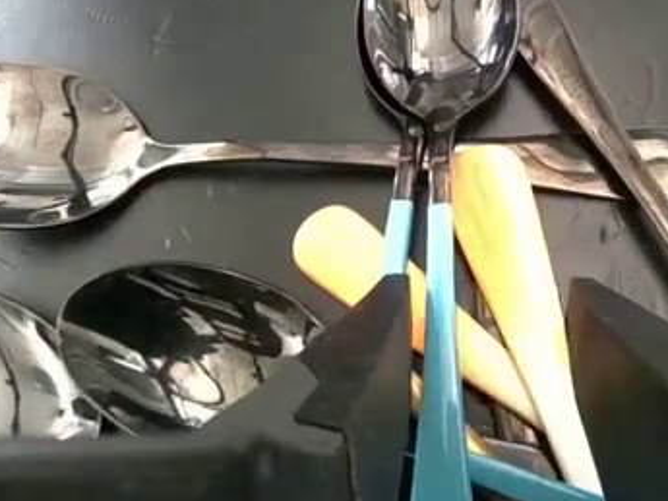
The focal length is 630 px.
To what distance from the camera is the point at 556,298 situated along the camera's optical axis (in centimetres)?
11.5

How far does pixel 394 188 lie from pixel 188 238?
48 millimetres

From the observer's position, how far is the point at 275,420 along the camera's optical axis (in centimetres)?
6.4

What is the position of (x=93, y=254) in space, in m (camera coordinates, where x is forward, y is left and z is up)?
(0.146, 0.052, -0.001)

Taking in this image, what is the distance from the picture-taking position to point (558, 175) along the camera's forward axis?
0.126m

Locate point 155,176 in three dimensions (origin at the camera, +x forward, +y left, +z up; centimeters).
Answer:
(14.8, 4.0, 1.7)

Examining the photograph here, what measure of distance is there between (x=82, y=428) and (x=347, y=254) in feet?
0.206

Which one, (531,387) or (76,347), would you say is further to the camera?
(76,347)

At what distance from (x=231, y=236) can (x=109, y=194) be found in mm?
29

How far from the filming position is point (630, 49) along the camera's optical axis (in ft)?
0.459

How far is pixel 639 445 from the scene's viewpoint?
0.073 meters

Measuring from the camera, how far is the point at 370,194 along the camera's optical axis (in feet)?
0.437

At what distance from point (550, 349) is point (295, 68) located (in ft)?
0.295

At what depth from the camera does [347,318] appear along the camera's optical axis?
90 mm

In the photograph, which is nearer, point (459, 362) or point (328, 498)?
point (328, 498)

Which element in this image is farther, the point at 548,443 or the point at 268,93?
the point at 268,93

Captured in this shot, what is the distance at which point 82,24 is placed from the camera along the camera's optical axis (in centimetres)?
16.8
